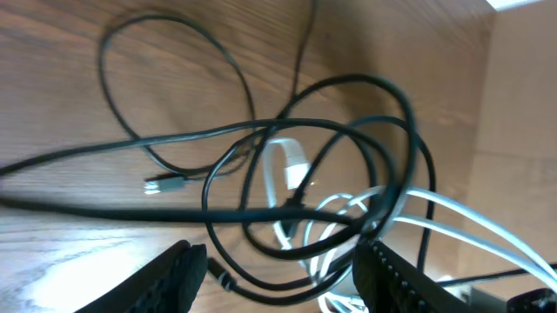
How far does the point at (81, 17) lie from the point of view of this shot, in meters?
0.247 m
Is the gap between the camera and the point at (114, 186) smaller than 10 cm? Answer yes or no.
No
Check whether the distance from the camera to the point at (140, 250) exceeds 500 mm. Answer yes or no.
No
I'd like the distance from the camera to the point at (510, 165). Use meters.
0.785 m
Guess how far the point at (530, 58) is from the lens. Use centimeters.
75.3 cm
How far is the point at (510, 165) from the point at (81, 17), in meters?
0.993 m
